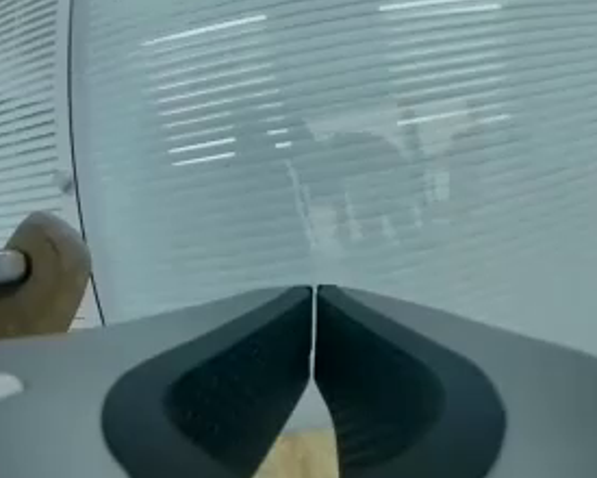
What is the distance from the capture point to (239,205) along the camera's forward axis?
50.7 centimetres

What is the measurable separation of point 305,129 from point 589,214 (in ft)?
1.676

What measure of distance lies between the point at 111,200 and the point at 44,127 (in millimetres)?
210

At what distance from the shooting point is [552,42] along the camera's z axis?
394 mm

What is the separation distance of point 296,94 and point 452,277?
376 millimetres

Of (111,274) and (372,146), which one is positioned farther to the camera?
(111,274)

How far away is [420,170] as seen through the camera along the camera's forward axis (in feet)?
1.538

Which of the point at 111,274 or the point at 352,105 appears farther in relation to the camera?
the point at 111,274

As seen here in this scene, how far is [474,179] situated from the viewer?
0.464 meters

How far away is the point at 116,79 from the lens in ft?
1.579

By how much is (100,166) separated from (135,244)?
0.485ft

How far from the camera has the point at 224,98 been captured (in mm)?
472

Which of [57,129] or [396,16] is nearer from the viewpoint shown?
[396,16]

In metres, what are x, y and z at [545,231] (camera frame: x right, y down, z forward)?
(0.403, 0.012, 0.471)

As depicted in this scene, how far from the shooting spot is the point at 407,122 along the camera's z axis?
17.88 inches

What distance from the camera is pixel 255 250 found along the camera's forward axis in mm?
520

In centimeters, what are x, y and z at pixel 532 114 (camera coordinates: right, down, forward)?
(38.2, -17.7, 42.9)

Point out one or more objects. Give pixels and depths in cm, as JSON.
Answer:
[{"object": "case", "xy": [55, 268], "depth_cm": 24.2}]
